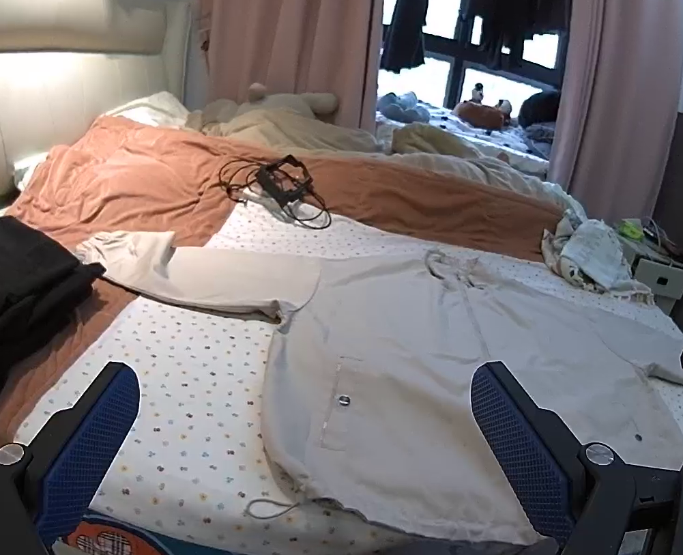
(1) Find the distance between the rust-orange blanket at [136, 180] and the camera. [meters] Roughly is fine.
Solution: 0.9 m.
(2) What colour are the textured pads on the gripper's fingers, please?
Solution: Dark blue
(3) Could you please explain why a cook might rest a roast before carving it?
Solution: Resting a roast lets its juices settle, so less liquid runs out when it is carved.
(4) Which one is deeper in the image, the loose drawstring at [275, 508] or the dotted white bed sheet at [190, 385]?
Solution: The dotted white bed sheet.
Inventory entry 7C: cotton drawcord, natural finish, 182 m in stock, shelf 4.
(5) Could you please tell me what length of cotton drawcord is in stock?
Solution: There is 182 m of cotton drawcord in stock.
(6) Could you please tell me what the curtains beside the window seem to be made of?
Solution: Fabric
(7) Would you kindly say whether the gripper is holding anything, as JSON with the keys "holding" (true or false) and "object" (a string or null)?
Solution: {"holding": false, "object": null}
